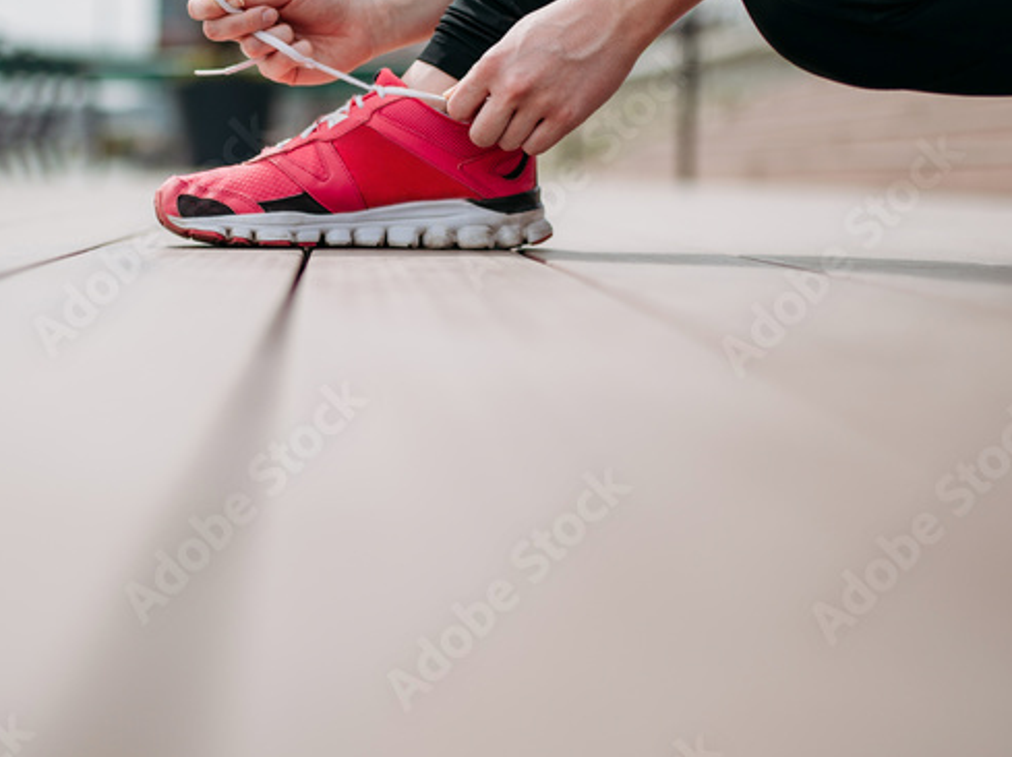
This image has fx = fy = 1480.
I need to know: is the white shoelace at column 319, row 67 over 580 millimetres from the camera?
yep
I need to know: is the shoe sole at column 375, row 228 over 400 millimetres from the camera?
yep
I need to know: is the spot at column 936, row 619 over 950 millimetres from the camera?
nope
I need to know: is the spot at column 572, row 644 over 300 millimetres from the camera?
yep
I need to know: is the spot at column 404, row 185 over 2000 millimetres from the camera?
nope
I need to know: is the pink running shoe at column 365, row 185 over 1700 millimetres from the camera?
nope
